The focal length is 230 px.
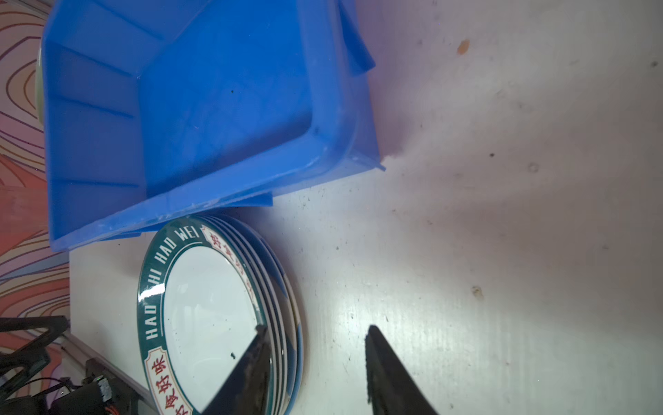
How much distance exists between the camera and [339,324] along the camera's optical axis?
0.180 m

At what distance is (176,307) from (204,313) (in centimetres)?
4.7

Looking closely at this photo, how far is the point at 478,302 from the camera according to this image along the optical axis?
13.4 cm

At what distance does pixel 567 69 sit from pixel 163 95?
387mm

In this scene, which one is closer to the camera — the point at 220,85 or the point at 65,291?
the point at 220,85

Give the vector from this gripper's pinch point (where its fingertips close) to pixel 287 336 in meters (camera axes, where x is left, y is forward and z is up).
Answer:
(0.023, 0.084, -0.042)

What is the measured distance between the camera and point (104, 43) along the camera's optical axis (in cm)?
28.7

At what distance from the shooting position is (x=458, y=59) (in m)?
0.139

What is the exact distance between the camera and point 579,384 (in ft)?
0.371

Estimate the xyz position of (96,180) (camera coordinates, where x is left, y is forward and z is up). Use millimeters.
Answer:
(277, 288, 31)

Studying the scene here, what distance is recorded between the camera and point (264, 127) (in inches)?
8.43

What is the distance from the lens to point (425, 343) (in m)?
0.148

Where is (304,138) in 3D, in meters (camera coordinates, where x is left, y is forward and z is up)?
(0.005, 0.081, 0.022)

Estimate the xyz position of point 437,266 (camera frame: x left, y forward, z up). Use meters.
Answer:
(-0.074, 0.145, -0.035)

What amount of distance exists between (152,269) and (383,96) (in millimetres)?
277

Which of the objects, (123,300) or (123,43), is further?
(123,300)

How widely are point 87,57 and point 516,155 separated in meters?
0.470

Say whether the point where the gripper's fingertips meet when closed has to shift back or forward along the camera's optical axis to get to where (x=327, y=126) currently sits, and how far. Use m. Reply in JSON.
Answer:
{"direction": "back", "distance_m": 0.017}

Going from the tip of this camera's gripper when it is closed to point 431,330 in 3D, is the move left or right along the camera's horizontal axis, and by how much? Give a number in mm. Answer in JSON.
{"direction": "right", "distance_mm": 73}

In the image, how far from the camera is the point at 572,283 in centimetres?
11.5

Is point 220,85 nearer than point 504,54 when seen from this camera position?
No

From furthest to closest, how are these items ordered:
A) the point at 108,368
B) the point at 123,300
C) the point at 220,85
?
1. the point at 108,368
2. the point at 123,300
3. the point at 220,85

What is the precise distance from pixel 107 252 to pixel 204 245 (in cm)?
34.6

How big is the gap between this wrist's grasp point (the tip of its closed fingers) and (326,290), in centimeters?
9.2

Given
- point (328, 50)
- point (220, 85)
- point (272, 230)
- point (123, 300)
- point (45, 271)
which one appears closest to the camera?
point (328, 50)

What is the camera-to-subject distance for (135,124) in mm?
332

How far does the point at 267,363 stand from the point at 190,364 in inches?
8.45
